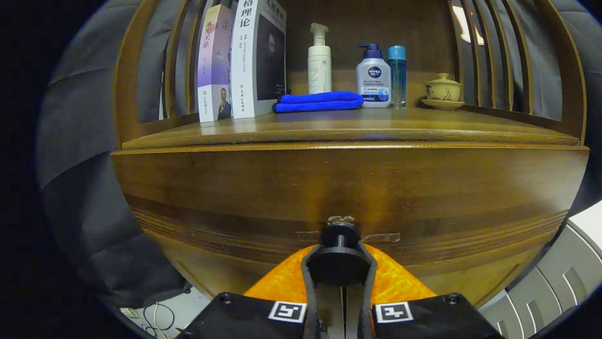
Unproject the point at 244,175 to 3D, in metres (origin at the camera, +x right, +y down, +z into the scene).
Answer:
(-0.041, 0.005, 0.151)

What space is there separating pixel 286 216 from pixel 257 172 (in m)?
0.042

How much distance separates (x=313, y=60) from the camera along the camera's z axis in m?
0.335

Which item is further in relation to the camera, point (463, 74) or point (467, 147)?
point (463, 74)

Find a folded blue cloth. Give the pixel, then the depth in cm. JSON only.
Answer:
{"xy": [318, 102], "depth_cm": 30.6}

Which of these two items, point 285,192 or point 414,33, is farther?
point 414,33

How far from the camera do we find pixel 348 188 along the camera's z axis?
13.4cm

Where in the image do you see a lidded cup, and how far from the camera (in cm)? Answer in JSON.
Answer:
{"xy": [443, 89], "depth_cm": 28.7}

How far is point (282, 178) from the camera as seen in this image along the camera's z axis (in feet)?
0.470

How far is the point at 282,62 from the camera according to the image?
0.374m

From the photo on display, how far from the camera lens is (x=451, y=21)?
0.280 metres

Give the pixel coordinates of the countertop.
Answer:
(378, 125)

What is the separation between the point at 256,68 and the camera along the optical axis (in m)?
0.271

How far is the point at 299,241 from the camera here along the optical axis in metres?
0.156

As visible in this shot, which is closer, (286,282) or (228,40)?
(286,282)

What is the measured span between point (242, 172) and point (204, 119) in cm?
20.7

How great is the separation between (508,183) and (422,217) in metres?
0.079

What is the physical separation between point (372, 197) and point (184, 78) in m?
0.357

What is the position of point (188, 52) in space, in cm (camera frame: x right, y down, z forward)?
(-21.0, -22.2, 27.0)

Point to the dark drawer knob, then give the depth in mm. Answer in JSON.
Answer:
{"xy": [341, 235], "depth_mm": 133}

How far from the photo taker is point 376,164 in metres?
0.124
